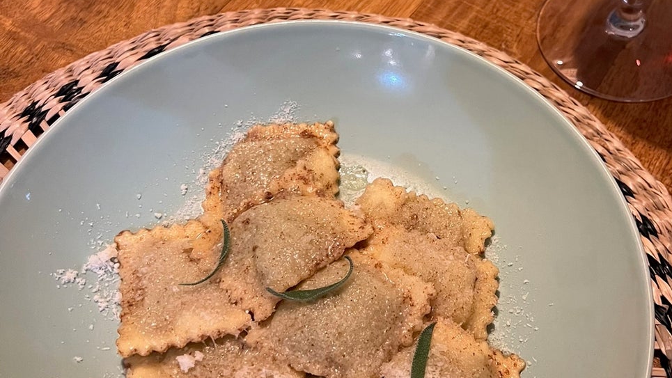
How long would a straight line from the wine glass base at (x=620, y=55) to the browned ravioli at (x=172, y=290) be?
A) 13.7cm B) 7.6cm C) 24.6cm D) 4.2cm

C) 24.6cm

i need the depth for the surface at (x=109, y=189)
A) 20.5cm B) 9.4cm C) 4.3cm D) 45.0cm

D) 45.0cm

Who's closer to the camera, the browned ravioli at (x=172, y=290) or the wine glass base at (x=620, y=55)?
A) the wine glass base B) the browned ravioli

B) the browned ravioli

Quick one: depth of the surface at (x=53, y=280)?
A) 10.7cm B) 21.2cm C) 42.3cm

C) 42.3cm

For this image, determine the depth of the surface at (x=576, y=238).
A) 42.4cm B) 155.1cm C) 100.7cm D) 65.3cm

A) 42.4cm

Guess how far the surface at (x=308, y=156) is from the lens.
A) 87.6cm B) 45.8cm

B) 45.8cm

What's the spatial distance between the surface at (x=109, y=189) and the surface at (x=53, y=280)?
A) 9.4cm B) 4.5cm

B) 4.5cm

